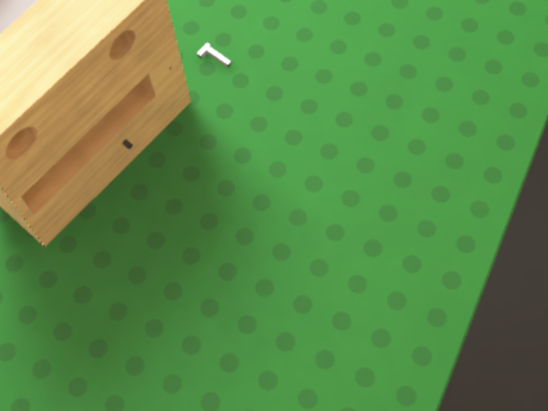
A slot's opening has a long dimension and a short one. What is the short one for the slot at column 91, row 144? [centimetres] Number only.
4.1

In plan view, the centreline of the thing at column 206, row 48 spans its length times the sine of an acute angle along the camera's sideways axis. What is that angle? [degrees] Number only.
46

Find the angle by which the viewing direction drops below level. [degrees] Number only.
67

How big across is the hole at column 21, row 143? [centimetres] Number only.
3.1

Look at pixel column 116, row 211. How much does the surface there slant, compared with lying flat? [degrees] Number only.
0

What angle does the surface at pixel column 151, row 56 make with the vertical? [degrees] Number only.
0

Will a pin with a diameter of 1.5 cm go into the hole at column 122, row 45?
yes

